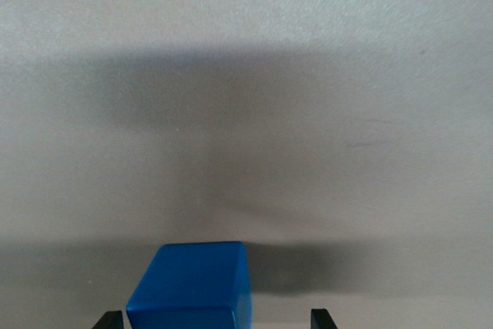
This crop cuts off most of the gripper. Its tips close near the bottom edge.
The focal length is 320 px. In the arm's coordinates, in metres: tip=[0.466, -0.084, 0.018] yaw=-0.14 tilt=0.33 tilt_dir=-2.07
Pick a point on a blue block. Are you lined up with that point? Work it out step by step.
Blue block: at (190, 303)
Going straight down, the gripper lands at: (217, 314)
Error right in the image ≈ -0.007 m
Error up in the image ≈ 0.026 m
Image right, in the arm's axes = (cos(yaw), sin(yaw)) = (cos(-0.14), sin(-0.14)) = (0.990, -0.140)
Image up, in the arm's axes = (-sin(yaw), cos(yaw)) = (0.140, 0.990)
Move = error right * image right + error up * image up = -0.007 * (0.990, -0.140) + 0.026 * (0.140, 0.990) = (-0.003, 0.027) m
Target = tip + move = (0.466, -0.084) + (-0.003, 0.027) = (0.463, -0.057) m
Length of the move = sqrt((-0.003)^2 + 0.027^2) = 0.027 m
Lined up (within 0.02 m)? 0.027 >= 0.02, so no
